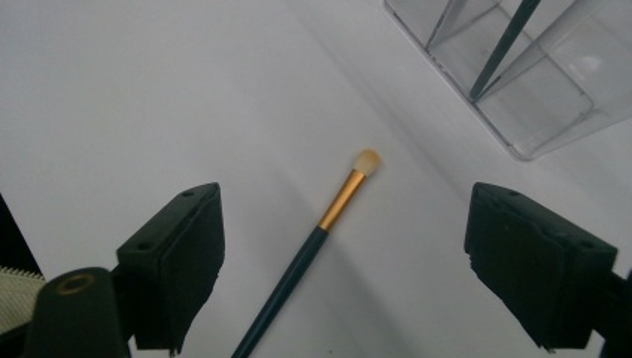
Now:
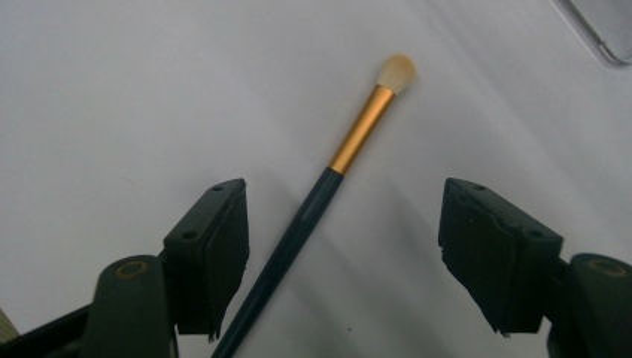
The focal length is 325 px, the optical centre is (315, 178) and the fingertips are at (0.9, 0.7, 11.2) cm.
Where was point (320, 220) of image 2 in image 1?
[310, 267]
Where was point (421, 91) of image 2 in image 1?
[385, 174]
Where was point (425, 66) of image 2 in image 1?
[388, 157]
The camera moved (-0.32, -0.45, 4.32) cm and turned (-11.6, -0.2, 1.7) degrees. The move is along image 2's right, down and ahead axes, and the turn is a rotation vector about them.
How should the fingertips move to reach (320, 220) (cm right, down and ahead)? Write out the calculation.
Same point in image 1: (310, 267)
Lens distortion: small
With the camera's turn undone = (310, 267) rotated by (11.6, 0.2, -1.7) degrees = (313, 199)
Parallax in y = 199 - 220 = -21 px
Pixels from centre = 199 - 178 = 21 px
Depth = (focal length * move down - pixels from centre * move ahead) / parallax = (325 * (-0.45) - 21 * 4.32) / (-21) = (-146.25 - 90.72) / (-21) = -236.97 / (-21) = 11.3 cm
Right of the camera = (x - centre x) * depth / focal length = (320 - 315) * 11.3 / 325 = 0.2 cm
Down from the camera = (y - centre y) * depth / focal length = (220 - 178) * 11.3 / 325 = 1.5 cm
From the fingertips = (right, down, depth) - fingertips = (0.2, 1.5, 11.3) - (0.9, 0.7, 11.2) = (-0.7, 0.8, 0.1) cm
Between the fingers? yes
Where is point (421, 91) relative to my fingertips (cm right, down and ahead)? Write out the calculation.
Same point in image 1: (385, 174)
Lens distortion: small
With the camera's turn undone = (385, 174) rotated by (11.6, 0.2, -1.7) degrees = (387, 105)
Parallax in x = 387 - 421 = -34 px
Pixels from centre = 387 - 315 = 72 px
Depth = (focal length * move right - pixels from centre * move ahead) / parallax = (325 * (-0.32) - 72 * 4.32) / (-34) = (-104 - 311.04) / (-34) = -415.04 / (-34) = 12.2 cm
Right of the camera = (x - centre x) * depth / focal length = (421 - 315) * 12.2 / 325 = 4.0 cm
Down from the camera = (y - centre y) * depth / focal length = (91 - 178) * 12.2 / 325 = -3.3 cm
From the fingertips = (right, down, depth) - fingertips = (4.0, -3.3, 12.2) - (0.9, 0.7, 11.2) = (3.1, -4.0, 1.0) cm
Between the fingers? no
